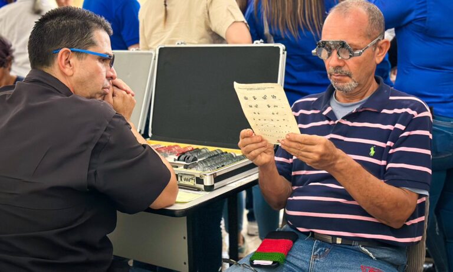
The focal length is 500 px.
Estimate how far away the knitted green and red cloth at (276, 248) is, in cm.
177.8
